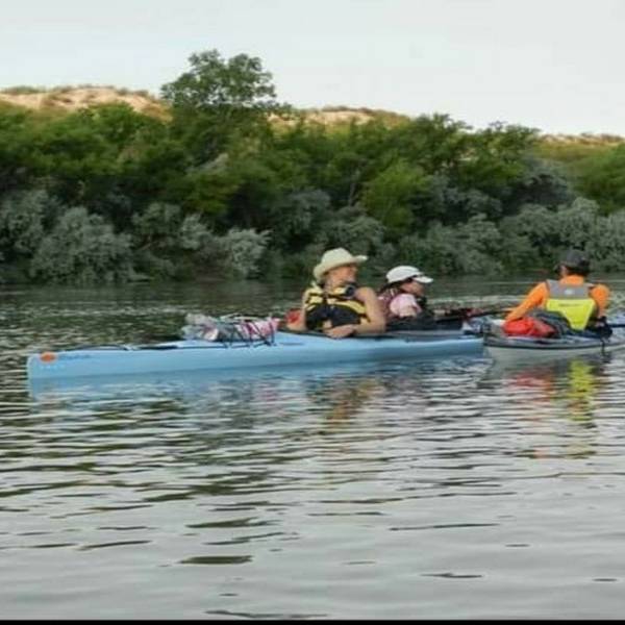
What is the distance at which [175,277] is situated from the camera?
56.9m

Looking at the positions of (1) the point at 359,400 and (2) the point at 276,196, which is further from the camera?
(2) the point at 276,196

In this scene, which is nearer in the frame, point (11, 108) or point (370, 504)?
point (370, 504)

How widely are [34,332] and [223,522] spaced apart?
17525mm

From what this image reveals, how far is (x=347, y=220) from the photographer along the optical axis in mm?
65750

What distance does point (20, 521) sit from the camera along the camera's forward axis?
812cm

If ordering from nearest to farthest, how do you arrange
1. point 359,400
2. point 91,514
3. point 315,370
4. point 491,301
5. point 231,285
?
1. point 91,514
2. point 359,400
3. point 315,370
4. point 491,301
5. point 231,285

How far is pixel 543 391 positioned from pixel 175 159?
47469 mm

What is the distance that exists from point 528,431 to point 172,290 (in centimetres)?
3634

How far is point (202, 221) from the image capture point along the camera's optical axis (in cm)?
6084

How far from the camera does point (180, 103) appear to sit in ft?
215

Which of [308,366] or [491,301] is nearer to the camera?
[308,366]

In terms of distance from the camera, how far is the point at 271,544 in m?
7.49

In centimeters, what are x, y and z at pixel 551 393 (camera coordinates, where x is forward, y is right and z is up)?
(1473, 231, -78)

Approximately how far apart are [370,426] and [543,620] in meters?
6.15

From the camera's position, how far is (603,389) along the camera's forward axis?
15070 millimetres

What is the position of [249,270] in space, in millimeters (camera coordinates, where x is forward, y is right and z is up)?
(57781, -2385, 1597)

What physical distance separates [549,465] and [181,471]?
7.75ft

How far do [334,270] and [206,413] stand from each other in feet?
14.9

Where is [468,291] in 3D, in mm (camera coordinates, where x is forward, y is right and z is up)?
(45312, 4622, 634)

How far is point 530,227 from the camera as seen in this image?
227 feet

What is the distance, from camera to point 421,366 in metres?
18.0

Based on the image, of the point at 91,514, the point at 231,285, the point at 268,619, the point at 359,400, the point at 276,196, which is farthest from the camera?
the point at 276,196
